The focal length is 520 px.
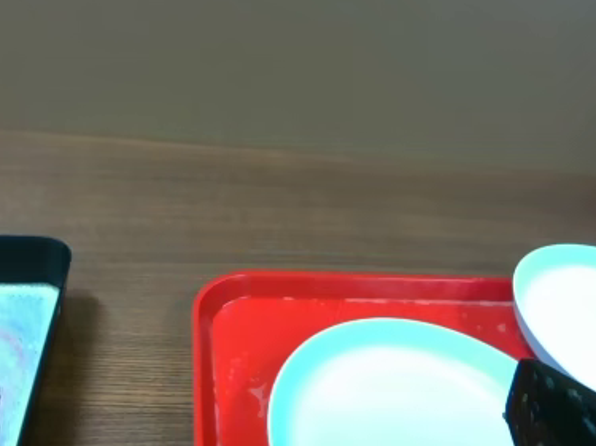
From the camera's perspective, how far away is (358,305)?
0.387 meters

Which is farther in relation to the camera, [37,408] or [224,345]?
[224,345]

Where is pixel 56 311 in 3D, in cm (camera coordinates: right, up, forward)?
(-13.9, -5.1, 28.6)

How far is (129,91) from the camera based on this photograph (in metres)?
0.548

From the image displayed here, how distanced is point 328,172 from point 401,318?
0.778 ft

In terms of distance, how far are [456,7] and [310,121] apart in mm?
197

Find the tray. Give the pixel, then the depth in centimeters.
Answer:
[228, 334], 33.9 centimeters

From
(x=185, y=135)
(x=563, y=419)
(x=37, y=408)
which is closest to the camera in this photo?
(x=563, y=419)

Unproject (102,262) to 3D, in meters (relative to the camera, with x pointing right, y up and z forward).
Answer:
(-0.149, -0.030, 0.382)

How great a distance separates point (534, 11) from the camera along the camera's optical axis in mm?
577

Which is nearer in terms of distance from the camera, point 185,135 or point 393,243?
point 393,243

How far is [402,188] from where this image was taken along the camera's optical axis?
57.4 cm

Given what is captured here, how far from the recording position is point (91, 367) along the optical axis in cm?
29.9

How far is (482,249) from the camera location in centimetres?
48.9

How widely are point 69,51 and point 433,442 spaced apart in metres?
0.486

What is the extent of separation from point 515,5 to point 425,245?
0.973ft

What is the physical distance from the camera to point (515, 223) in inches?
21.52

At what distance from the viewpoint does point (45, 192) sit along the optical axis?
1.473 ft
